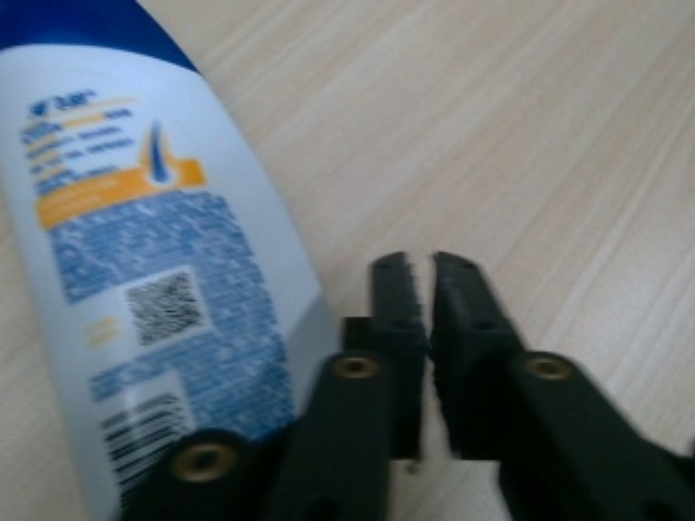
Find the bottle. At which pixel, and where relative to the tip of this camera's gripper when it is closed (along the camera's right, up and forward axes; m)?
(153, 283), offset (-0.058, 0.003, -0.012)

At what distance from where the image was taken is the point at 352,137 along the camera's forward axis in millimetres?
155

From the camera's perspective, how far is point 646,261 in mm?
146

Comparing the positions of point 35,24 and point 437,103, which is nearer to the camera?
point 35,24

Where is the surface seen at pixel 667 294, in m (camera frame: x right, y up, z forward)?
(0.102, -0.011, 0.143)

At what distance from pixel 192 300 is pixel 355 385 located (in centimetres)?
4.9

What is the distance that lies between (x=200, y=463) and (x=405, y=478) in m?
0.081

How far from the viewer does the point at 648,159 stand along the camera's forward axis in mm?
158

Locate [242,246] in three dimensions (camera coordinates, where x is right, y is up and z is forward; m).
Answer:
(-0.024, 0.003, 0.109)

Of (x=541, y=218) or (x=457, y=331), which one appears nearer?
(x=457, y=331)

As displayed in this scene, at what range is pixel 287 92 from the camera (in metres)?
0.160

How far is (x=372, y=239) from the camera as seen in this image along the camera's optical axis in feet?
0.474

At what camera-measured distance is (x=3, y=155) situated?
0.369ft

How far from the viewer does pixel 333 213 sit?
0.481 feet

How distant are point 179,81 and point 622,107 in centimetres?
14.9

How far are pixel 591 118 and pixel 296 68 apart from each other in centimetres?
10.6

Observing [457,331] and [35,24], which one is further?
[35,24]

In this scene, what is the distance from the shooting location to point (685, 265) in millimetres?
146
